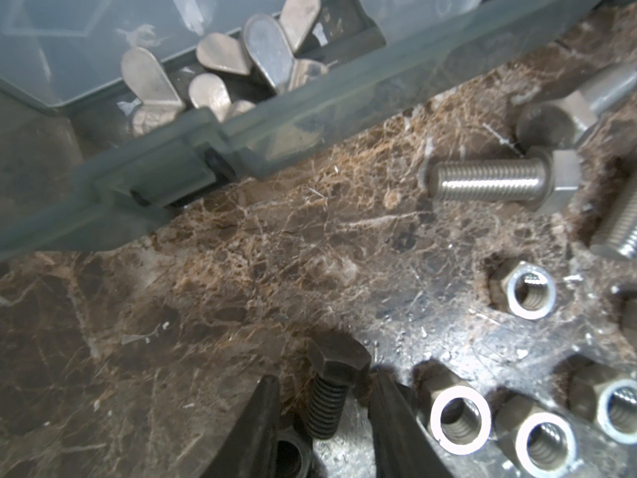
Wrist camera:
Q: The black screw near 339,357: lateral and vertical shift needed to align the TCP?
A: 0.5 centimetres to the right / 1.1 centimetres up.
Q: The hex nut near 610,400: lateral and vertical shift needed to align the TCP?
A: 12.1 centimetres to the right / 2.0 centimetres down.
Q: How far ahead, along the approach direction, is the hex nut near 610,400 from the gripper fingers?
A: Roughly 0.9 centimetres.
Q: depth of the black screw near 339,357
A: Roughly 9.4 centimetres.
